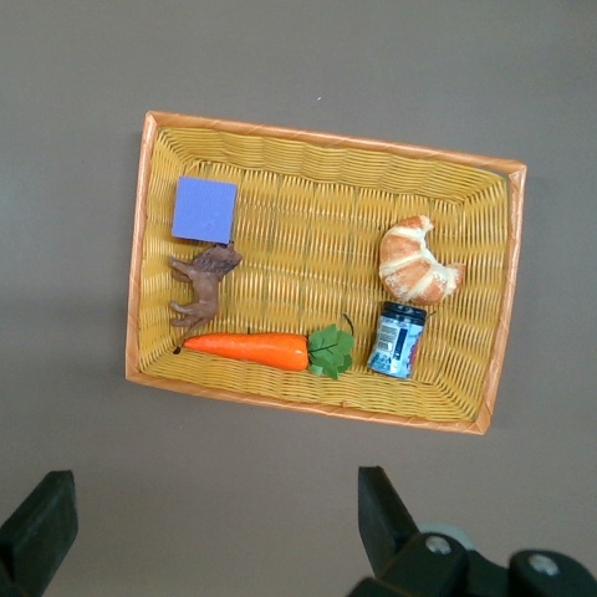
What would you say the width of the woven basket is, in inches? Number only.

15.4

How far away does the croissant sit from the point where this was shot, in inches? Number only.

19.8

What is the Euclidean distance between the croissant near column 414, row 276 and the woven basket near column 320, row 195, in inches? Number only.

5.4

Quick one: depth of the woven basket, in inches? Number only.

21.4

